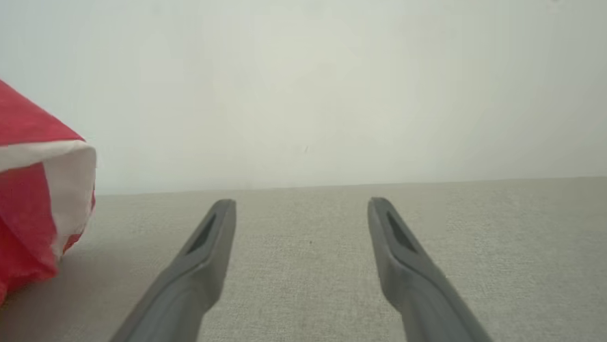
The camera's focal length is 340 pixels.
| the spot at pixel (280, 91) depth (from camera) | 53.0 centimetres |
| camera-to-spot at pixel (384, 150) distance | 53.7 centimetres |
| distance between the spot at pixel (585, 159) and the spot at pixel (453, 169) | 19.2 centimetres |
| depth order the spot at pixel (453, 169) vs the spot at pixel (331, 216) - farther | the spot at pixel (453, 169) |
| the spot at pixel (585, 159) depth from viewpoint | 48.4 centimetres |
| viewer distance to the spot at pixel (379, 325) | 21.9 centimetres |
